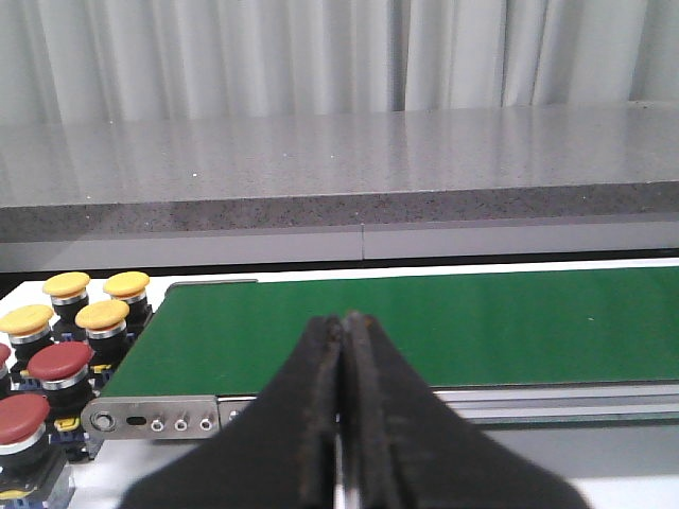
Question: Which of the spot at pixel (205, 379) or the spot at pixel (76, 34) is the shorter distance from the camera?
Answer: the spot at pixel (205, 379)

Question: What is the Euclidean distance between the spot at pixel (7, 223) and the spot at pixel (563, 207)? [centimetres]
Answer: 63.6 centimetres

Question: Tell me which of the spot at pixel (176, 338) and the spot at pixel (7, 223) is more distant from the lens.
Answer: the spot at pixel (7, 223)

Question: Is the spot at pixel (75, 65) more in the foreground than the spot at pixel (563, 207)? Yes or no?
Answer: no

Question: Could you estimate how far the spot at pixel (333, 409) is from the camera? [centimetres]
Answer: 9.0 centimetres

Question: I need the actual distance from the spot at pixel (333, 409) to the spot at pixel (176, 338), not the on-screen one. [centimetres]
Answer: 31.8 centimetres

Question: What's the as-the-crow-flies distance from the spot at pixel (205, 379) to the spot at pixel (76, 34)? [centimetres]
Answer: 95.9 centimetres

